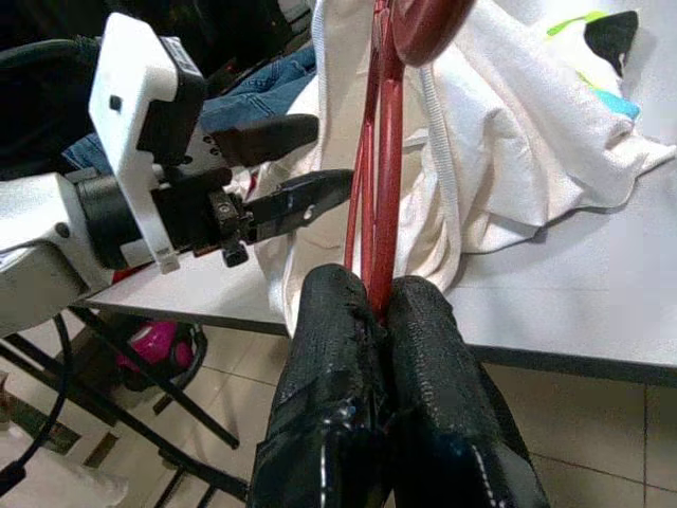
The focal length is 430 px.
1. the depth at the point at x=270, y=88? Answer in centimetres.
It's 66.9 cm away.
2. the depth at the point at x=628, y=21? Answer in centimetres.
It's 37.8 cm away.
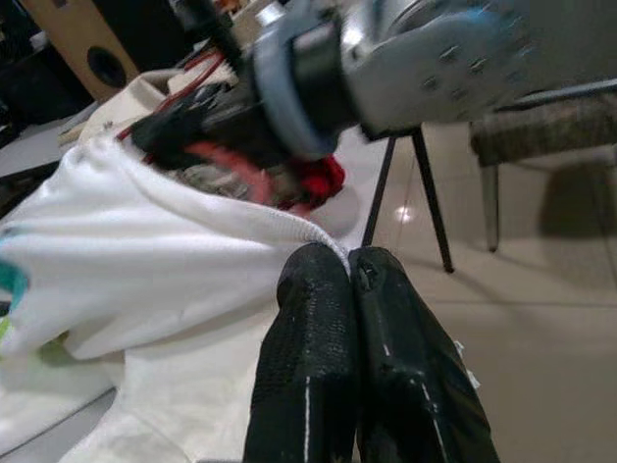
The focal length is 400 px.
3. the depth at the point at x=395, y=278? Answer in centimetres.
It's 7.6 cm away.
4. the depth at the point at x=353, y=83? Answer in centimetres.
It's 15.4 cm away.
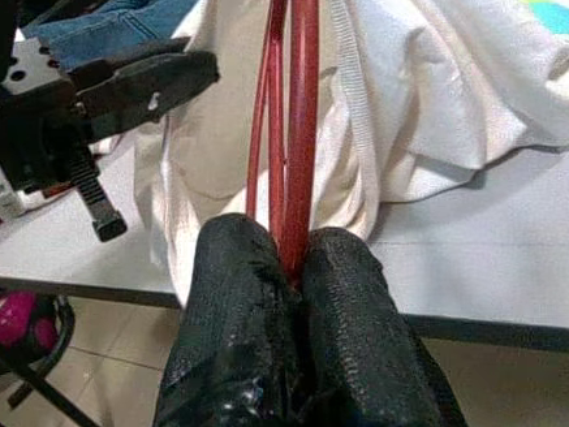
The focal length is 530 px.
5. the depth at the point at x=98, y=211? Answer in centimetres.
It's 21.0 cm away.
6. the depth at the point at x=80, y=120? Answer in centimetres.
It's 21.0 cm away.
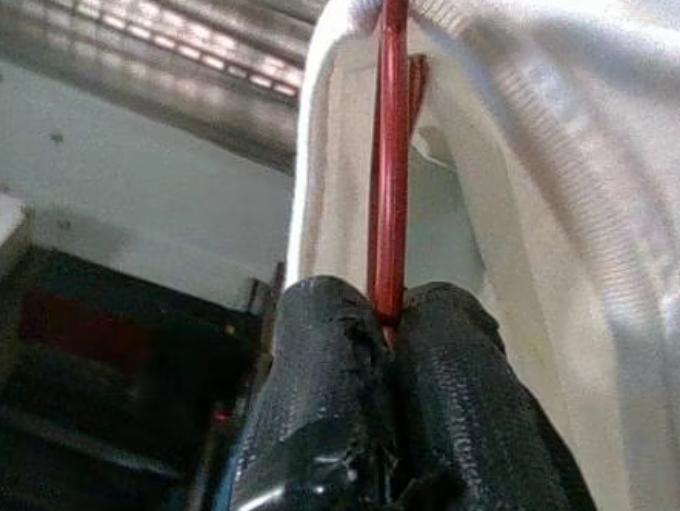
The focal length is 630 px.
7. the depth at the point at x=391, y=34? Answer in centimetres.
It's 9.7 cm away.
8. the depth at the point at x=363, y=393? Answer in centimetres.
It's 6.5 cm away.
